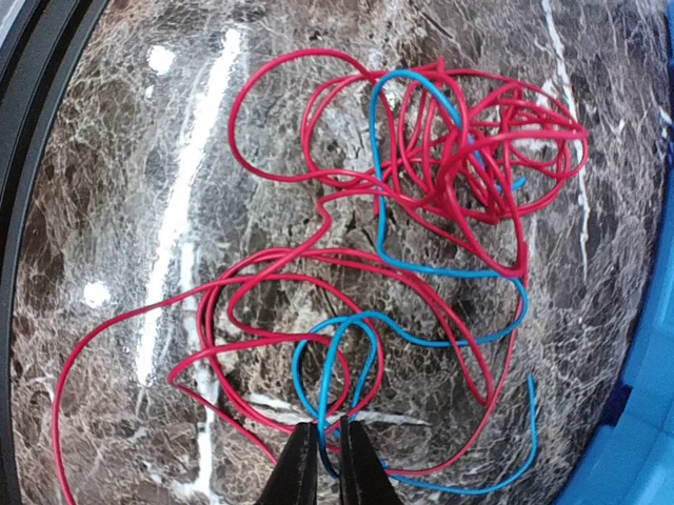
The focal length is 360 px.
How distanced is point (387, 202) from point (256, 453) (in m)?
0.108

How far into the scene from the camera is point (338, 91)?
0.122 meters

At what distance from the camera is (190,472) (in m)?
0.121

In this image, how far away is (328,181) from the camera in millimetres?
123

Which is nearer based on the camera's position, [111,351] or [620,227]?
[111,351]

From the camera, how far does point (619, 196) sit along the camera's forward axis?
139 millimetres

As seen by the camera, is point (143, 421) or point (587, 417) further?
point (587, 417)

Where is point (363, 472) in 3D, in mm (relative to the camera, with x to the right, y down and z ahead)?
(8, 47, 67)

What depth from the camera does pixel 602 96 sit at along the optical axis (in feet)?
0.451

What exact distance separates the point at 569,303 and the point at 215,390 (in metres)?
0.153

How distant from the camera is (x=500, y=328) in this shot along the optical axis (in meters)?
0.133

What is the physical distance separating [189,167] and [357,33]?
3.29 inches

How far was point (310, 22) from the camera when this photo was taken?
0.123m

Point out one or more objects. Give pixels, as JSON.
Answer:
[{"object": "red cables", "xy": [453, 147]}, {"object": "blue cable", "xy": [330, 359]}]

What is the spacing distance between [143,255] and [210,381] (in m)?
0.052

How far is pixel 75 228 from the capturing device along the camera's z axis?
0.116 meters

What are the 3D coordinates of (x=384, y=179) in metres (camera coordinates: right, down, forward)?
(0.020, -0.026, 0.125)
